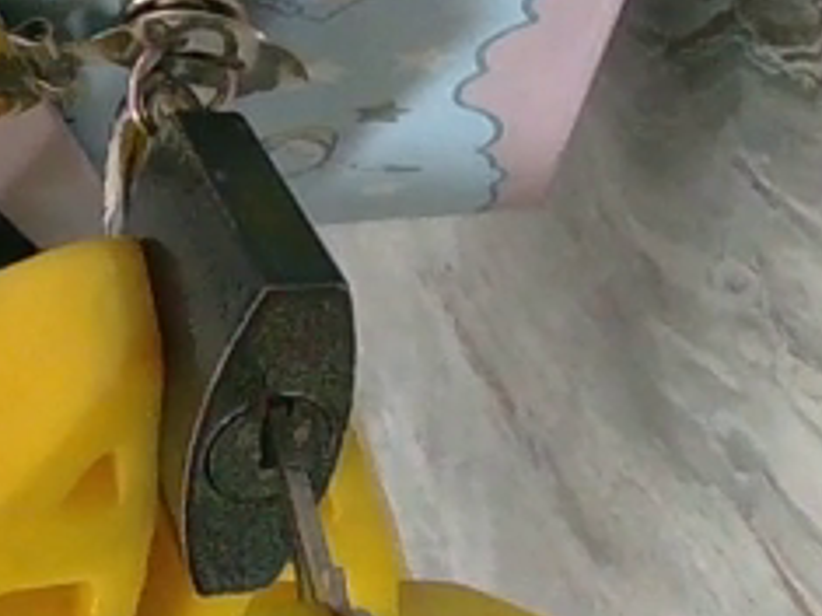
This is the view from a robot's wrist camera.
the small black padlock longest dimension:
4.0 cm
